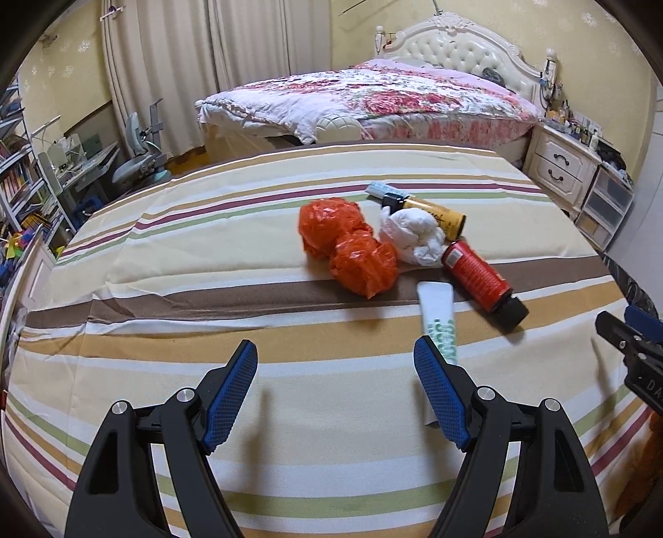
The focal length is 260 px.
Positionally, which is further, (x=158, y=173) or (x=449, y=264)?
(x=158, y=173)

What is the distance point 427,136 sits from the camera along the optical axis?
2.050 ft

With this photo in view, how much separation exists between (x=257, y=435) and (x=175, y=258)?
0.171 metres

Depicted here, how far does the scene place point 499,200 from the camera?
0.746 feet

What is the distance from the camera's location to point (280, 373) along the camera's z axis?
0.429 feet

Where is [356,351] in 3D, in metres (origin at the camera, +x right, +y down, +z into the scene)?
(0.012, 0.041, 0.137)

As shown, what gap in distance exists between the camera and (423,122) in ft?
1.903

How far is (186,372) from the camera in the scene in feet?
0.425

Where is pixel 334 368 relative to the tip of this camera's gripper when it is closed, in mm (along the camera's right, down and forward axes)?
(0, 14, 1)

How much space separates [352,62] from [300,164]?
3159mm

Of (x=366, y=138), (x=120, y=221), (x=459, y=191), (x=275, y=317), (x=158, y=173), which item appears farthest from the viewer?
(x=158, y=173)

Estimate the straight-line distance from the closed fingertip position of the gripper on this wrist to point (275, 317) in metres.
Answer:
0.045

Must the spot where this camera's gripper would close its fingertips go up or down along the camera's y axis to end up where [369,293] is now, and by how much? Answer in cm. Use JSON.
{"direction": "up", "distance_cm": 2.6}

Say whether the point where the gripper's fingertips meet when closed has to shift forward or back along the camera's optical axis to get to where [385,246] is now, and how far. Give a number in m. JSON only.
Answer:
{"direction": "forward", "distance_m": 0.019}

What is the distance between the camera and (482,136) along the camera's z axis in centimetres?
79.2

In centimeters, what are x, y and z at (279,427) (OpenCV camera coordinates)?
(-2.8, 7.6, 11.1)

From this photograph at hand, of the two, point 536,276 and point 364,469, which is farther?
point 536,276

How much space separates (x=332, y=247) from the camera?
0.504 ft

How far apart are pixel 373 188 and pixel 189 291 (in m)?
0.184

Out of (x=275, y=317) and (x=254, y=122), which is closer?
(x=275, y=317)

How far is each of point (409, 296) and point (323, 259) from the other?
6.6 centimetres

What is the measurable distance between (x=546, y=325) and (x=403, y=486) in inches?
5.56

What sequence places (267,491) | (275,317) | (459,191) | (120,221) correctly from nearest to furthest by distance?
1. (267,491)
2. (275,317)
3. (459,191)
4. (120,221)

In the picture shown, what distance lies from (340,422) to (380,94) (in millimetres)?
775

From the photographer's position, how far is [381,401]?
117 mm

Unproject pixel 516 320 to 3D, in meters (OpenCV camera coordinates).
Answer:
(0.111, 0.026, 0.125)

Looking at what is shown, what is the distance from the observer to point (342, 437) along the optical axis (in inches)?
4.20
